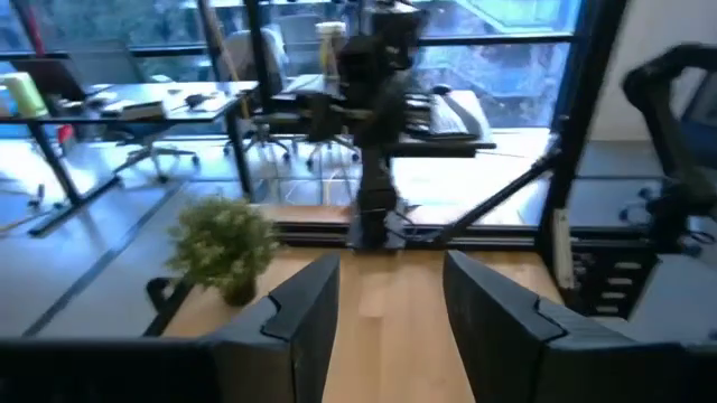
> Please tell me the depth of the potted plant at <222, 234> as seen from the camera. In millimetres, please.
Roughly 567 mm from the viewpoint.
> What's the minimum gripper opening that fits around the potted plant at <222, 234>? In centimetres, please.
15.7 cm wide.
